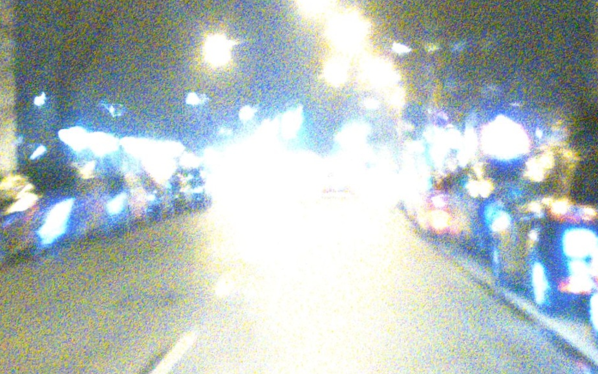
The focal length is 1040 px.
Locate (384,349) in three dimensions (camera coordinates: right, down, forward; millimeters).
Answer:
(741, 1340, 9014)

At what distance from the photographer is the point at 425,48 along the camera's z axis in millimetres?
32861

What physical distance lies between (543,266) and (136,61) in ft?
110

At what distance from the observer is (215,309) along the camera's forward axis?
11.0 meters

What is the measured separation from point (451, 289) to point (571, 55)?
77.6 ft

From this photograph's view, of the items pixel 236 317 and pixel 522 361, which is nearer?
pixel 522 361

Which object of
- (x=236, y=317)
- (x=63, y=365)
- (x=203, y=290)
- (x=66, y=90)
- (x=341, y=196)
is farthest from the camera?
(x=341, y=196)

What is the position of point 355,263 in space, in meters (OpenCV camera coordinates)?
(0.91, 1.18, 16.81)

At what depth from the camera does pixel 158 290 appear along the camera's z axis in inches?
505

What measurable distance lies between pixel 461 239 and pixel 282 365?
44.5ft

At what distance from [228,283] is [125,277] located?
154 cm

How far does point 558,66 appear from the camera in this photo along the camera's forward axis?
35382 millimetres

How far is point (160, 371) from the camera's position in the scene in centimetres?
795

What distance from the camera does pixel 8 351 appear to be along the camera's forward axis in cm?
881

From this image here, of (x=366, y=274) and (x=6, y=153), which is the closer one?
(x=366, y=274)

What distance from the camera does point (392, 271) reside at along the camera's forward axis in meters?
15.7

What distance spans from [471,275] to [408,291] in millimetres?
2433

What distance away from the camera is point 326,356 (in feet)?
28.2

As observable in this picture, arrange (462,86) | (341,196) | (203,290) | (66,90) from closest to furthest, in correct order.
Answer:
(203,290)
(462,86)
(66,90)
(341,196)

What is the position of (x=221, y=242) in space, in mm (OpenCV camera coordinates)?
(-1502, 1040, 20601)

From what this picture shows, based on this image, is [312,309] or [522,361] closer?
[522,361]

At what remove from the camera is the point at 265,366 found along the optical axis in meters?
8.27

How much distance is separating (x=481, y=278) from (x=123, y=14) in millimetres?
29132
